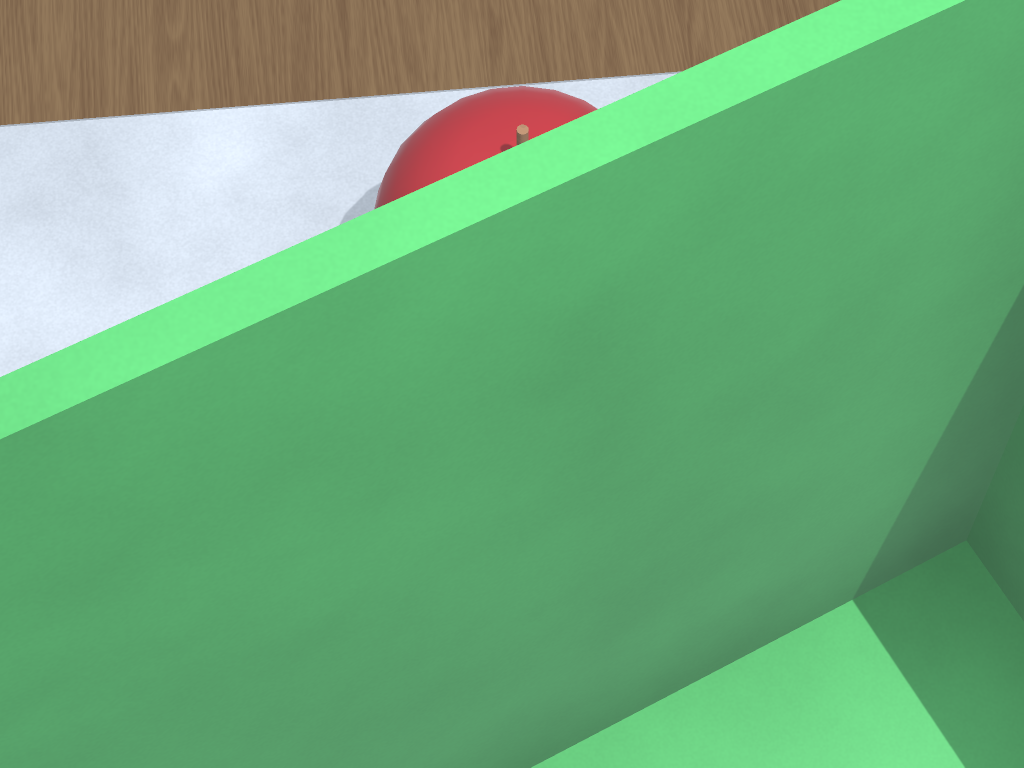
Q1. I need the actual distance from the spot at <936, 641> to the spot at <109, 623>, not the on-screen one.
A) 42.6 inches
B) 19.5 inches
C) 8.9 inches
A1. C) 8.9 inches

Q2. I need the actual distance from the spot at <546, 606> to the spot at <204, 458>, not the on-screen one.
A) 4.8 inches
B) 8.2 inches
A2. A) 4.8 inches

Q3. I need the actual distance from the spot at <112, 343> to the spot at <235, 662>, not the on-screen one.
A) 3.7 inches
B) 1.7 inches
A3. A) 3.7 inches

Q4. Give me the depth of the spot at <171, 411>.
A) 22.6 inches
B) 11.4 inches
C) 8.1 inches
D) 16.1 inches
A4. B) 11.4 inches

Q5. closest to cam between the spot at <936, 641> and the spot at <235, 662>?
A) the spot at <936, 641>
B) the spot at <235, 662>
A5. B) the spot at <235, 662>

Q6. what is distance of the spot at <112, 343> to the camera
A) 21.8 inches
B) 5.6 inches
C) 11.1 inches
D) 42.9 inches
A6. C) 11.1 inches

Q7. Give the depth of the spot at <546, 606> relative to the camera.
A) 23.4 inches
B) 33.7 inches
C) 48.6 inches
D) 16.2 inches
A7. D) 16.2 inches

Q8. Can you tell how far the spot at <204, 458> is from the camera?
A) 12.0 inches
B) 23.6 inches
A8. A) 12.0 inches

